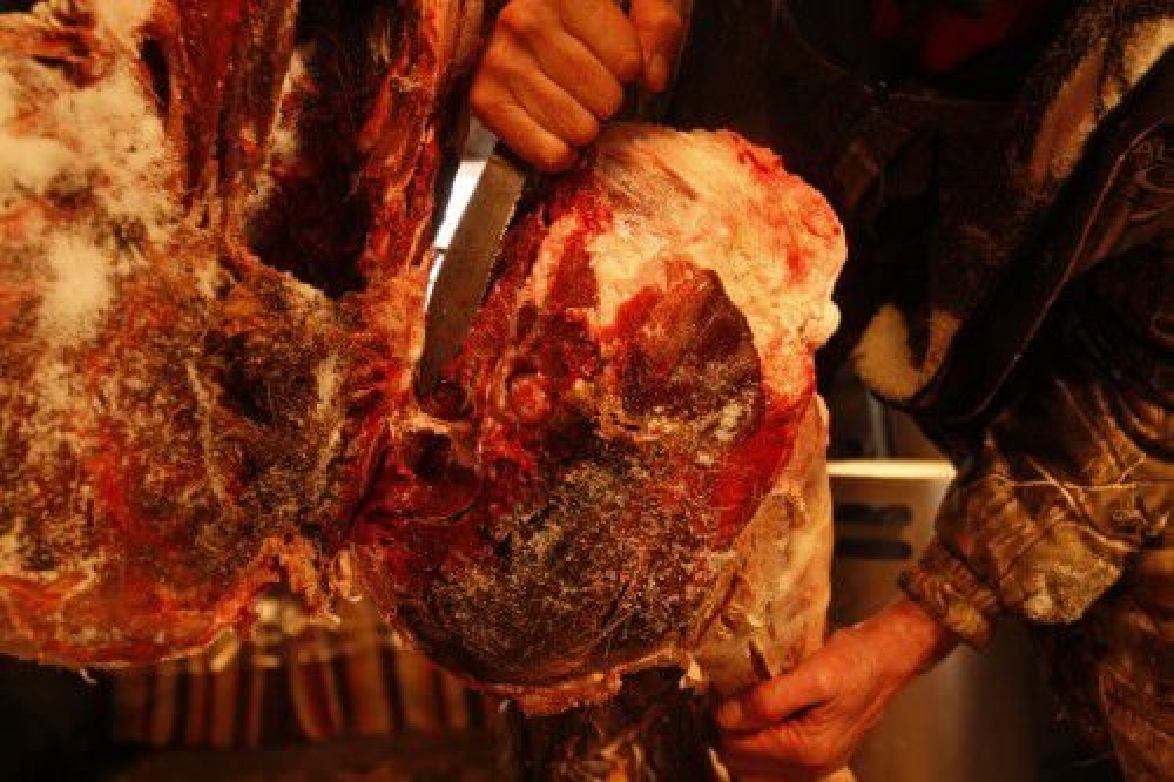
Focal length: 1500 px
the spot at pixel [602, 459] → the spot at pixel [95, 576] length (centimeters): 30.3
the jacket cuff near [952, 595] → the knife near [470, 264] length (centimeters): 54.8
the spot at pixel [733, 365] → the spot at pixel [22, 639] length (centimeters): 44.5
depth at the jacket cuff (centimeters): 123.8
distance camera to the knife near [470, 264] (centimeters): 91.9
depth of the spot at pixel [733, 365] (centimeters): 94.4
